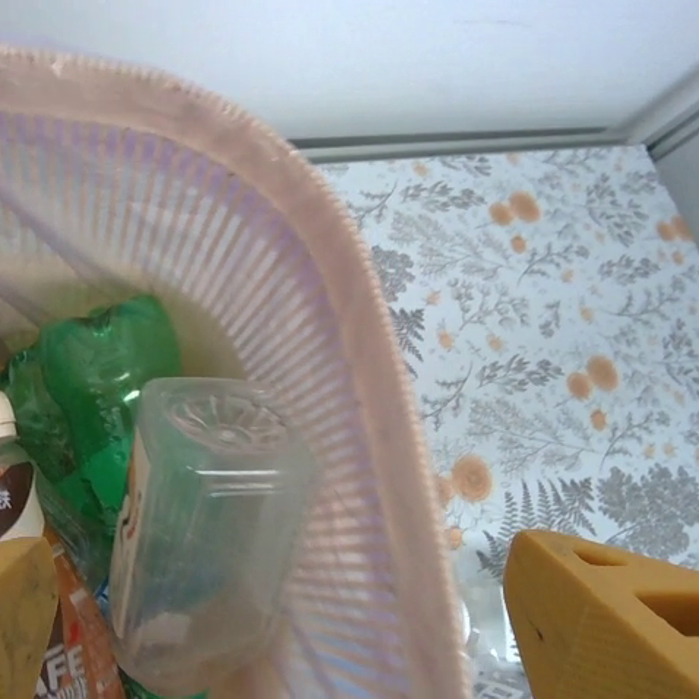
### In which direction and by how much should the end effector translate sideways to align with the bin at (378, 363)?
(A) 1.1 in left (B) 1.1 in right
(B) 1.1 in right

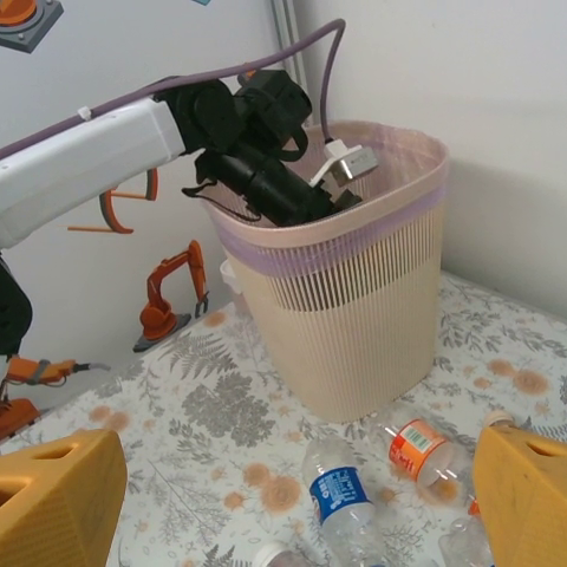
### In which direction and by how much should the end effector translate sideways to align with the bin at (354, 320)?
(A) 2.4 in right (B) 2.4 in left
(A) 2.4 in right

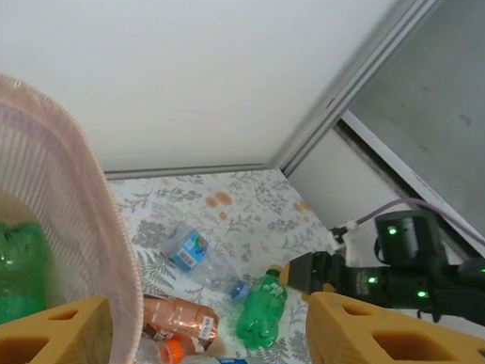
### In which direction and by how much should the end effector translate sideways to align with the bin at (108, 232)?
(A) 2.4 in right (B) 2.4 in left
(B) 2.4 in left

